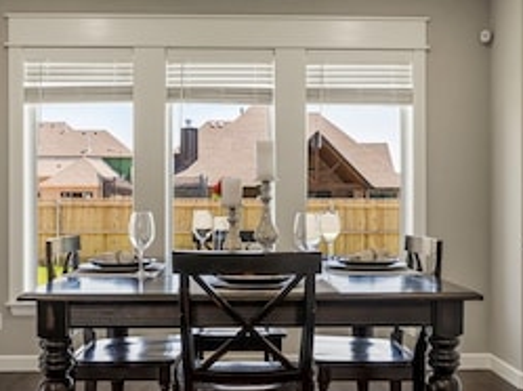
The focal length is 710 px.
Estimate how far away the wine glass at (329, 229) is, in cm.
290.2
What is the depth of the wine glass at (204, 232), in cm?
303.9
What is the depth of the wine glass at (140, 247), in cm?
275.8
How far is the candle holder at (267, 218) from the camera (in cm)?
277.8
